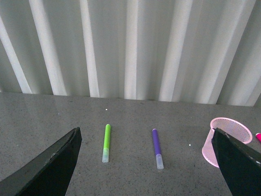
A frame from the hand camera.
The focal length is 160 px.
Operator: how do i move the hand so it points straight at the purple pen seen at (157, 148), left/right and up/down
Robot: You'd go 6.5 cm right and 26.9 cm down.
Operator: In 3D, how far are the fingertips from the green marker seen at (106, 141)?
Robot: Something like 37.7 cm.
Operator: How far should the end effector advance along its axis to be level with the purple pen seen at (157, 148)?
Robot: I'd say 24.3 cm.
